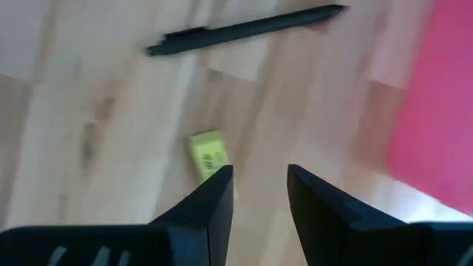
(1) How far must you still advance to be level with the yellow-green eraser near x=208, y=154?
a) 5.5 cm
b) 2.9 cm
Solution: a) 5.5 cm
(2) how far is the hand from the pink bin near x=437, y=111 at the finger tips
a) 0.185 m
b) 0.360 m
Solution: a) 0.185 m
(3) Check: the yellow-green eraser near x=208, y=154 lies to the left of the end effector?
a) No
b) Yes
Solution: b) Yes
